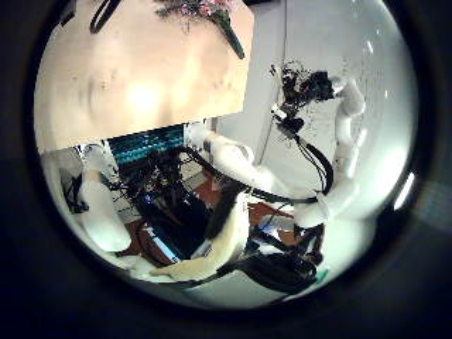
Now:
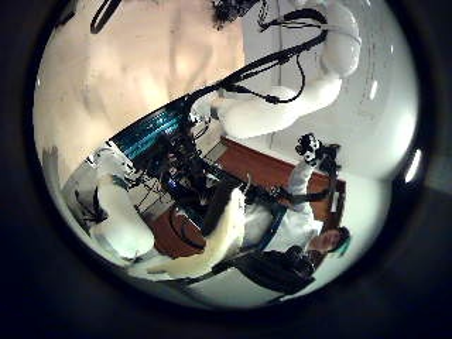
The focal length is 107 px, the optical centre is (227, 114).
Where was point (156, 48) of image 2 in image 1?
[173, 77]
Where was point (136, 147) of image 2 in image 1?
[127, 155]
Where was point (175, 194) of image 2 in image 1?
[147, 210]
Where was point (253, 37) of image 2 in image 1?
[255, 81]
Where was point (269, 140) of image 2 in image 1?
hidden
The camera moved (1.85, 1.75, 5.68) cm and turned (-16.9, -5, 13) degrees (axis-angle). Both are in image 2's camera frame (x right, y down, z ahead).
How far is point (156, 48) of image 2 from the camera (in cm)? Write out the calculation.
Match in image 1: (173, 77)
Lens distortion: too large to triangulate
Estimated depth: about 25.5 cm
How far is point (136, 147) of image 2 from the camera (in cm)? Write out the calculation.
Match in image 1: (127, 155)
Lens distortion: too large to triangulate
Estimated depth: about 31.4 cm
